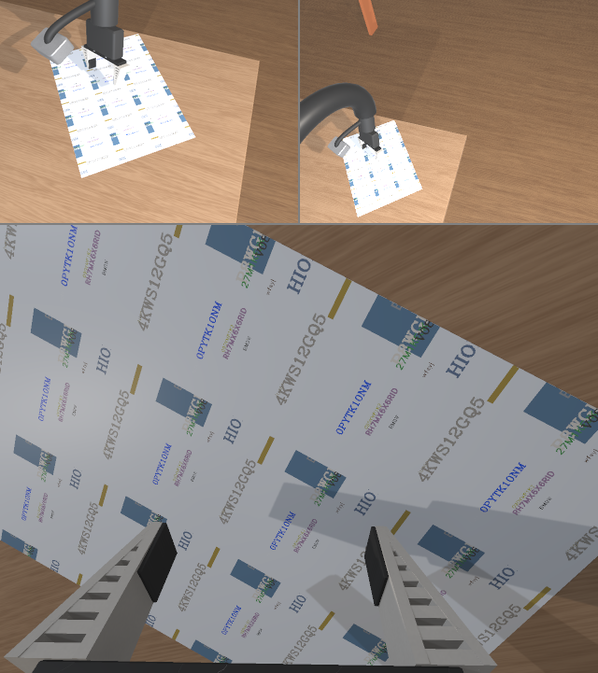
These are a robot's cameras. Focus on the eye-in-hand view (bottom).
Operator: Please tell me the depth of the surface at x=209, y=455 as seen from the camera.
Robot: It's roughly 13cm from the lens.
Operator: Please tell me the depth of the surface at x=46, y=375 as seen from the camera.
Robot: It's roughly 14cm from the lens.
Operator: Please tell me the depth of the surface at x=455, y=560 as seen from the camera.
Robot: It's roughly 12cm from the lens.
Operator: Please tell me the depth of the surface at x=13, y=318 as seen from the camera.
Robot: It's roughly 13cm from the lens.
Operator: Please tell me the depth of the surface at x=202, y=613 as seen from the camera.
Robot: It's roughly 16cm from the lens.
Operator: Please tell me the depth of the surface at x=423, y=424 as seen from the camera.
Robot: It's roughly 11cm from the lens.
